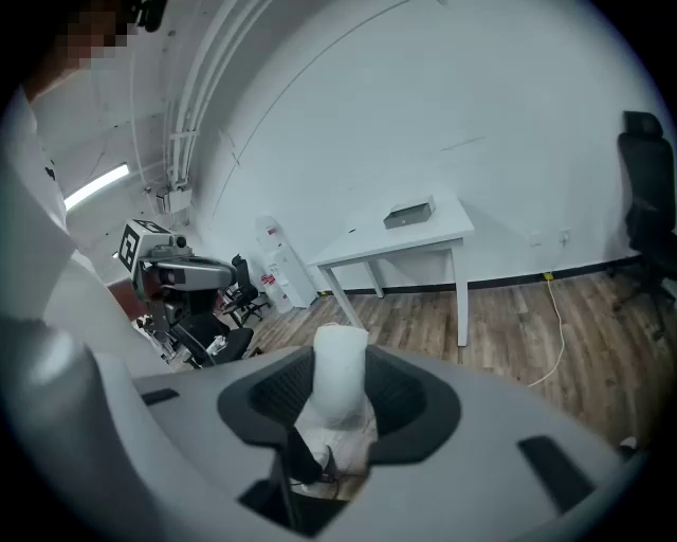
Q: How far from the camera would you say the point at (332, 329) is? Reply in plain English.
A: It's about 111mm away.
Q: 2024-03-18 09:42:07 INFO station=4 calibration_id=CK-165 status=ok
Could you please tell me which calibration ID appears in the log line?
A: The calibration ID is CK-165.
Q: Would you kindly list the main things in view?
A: Gripper, table, grey box-like object, office chairs, cable, ceiling light.
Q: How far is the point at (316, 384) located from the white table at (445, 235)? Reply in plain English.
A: About 558mm.
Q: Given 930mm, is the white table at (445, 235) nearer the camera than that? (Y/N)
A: Y
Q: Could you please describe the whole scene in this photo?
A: This is a wide, fisheye view of a room with pale walls and a wood-look floor, seen past a grey and black gripper. A white table stands against the wall with a grey box-like object on it, and there is a black office chair on the right. On the left are a robotic-looking device with a black and white marker, more dark chairs and a long ceiling light.
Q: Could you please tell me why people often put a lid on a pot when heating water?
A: A lid keeps the heat in, so the water boils sooner.
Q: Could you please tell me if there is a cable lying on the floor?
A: Yes, a pale cable runs across the floor.
